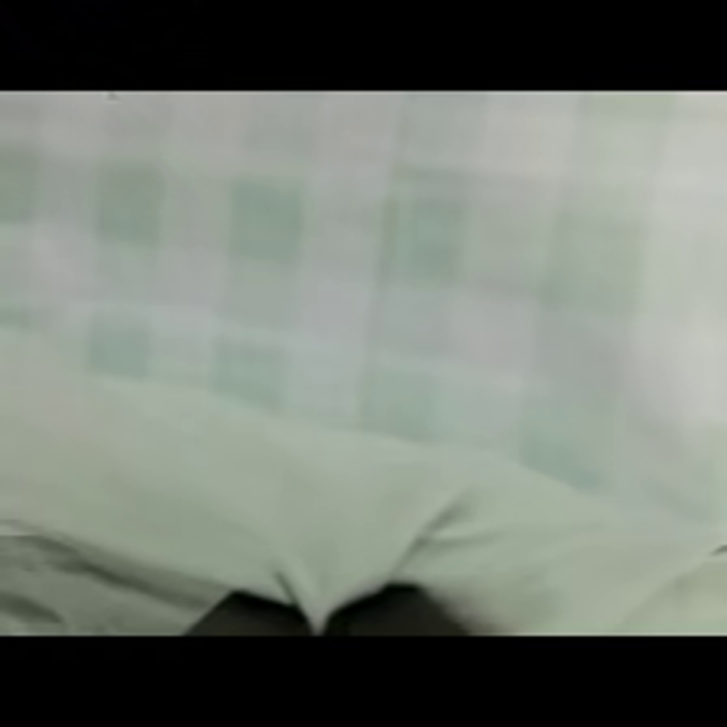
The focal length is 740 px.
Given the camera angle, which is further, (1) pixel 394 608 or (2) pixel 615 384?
(2) pixel 615 384

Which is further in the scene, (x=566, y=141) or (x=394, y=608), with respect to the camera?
(x=566, y=141)

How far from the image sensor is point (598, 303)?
13.40 inches

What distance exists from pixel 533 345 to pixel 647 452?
70 mm

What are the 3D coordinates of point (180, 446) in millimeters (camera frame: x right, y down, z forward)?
(-74, 23, 407)

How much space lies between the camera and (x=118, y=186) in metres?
0.406

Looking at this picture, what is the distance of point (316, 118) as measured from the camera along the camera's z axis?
1.214 ft

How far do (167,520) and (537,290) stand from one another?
22.3 centimetres

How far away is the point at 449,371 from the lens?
1.194 feet

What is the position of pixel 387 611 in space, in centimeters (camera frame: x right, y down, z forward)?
(1.4, 4.0, 14.1)

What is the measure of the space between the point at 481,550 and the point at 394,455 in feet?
0.206

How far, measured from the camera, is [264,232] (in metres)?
0.385

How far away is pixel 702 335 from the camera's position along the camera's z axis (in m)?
0.328

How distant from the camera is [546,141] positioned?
1.115ft

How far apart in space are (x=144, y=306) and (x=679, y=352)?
0.270 m

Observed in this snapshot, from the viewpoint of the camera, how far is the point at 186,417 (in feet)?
1.340

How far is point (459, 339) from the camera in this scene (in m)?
0.361

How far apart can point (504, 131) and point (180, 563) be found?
26.9cm

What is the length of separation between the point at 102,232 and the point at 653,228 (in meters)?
0.281

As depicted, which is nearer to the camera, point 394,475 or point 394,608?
point 394,608

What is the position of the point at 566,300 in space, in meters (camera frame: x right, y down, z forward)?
(0.116, -0.048, 0.344)
